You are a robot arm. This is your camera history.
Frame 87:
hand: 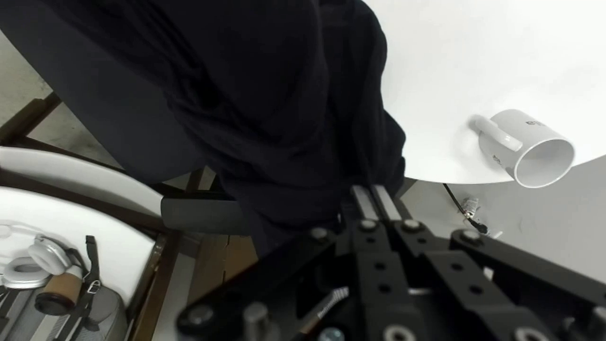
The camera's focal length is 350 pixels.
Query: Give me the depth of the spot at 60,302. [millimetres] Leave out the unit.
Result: 844
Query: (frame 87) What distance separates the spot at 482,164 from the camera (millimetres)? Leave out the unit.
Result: 563
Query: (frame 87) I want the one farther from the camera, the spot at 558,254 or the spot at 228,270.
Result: spot at 228,270
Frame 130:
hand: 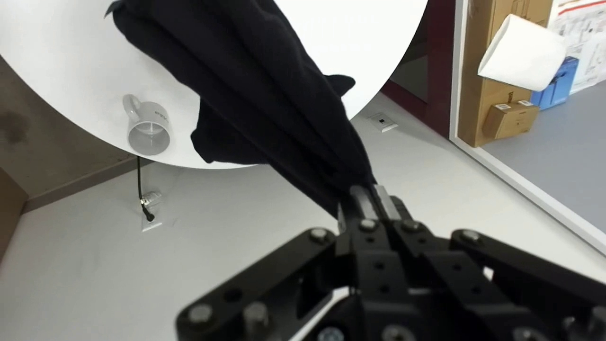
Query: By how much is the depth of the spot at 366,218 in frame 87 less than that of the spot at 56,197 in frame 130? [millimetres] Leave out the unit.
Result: 1238
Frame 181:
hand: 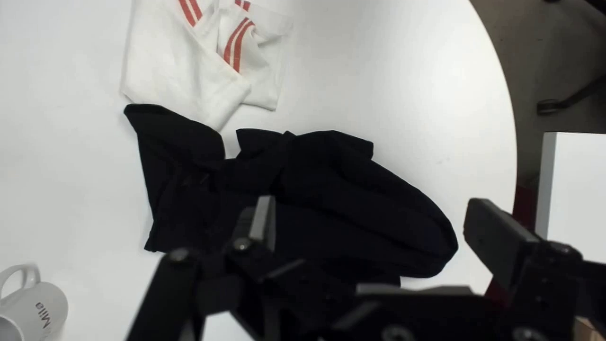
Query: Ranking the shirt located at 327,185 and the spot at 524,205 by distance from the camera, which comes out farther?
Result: spot at 524,205
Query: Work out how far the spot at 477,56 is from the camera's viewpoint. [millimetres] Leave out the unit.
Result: 543
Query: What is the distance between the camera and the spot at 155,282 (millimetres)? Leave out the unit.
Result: 97
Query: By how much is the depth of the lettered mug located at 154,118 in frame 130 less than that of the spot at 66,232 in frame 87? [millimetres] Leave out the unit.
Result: 143
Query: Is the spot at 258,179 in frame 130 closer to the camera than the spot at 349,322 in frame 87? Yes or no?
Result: no
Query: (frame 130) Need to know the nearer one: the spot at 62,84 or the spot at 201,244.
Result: spot at 62,84
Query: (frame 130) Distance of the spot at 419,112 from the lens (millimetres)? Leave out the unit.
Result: 1264
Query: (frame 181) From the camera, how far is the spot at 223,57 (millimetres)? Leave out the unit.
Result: 499
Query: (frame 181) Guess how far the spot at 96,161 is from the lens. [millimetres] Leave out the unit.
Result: 508
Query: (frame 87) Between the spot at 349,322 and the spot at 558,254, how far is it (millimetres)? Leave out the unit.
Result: 916
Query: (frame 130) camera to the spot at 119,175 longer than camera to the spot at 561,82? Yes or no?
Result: yes
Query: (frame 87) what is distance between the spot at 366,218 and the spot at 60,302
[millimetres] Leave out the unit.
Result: 985
